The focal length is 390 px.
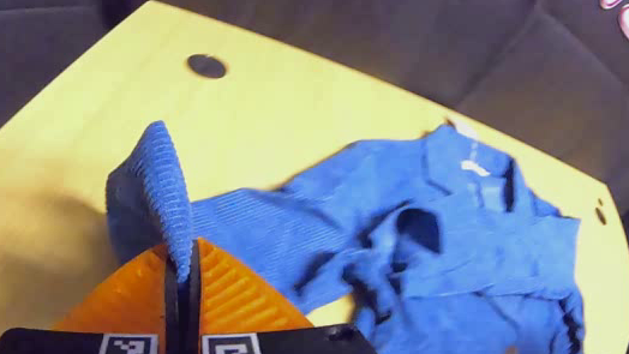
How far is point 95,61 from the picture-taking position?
385 millimetres

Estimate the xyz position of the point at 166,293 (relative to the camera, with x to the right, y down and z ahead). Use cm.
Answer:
(-4.1, 4.1, 10.5)

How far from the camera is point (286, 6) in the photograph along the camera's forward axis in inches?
21.29

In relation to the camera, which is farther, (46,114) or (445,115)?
(445,115)

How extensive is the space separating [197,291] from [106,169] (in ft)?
0.788

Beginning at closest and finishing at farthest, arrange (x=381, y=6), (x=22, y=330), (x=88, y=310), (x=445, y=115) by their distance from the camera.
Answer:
1. (x=22, y=330)
2. (x=88, y=310)
3. (x=381, y=6)
4. (x=445, y=115)

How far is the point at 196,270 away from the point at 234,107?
0.341 meters

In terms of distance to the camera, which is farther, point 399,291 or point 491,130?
point 491,130

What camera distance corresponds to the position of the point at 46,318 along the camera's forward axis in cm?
19.4

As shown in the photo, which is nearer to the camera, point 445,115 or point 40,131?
point 40,131

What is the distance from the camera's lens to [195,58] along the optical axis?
46.9 cm

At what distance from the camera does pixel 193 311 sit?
10.1 cm

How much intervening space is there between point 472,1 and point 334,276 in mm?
481

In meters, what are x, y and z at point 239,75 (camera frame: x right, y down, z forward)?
(-0.097, -0.153, 0.485)

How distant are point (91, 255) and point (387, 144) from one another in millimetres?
360

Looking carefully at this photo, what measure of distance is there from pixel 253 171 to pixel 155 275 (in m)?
0.271

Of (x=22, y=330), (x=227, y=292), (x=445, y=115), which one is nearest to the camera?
(x=22, y=330)

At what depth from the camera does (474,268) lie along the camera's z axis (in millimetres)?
381

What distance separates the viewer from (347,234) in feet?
1.167

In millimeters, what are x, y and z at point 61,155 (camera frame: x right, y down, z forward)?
(-219, -15, 283)

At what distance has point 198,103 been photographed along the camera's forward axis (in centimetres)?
41.2

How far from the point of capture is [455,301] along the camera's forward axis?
0.361 m

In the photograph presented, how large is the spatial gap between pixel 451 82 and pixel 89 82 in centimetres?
56.6
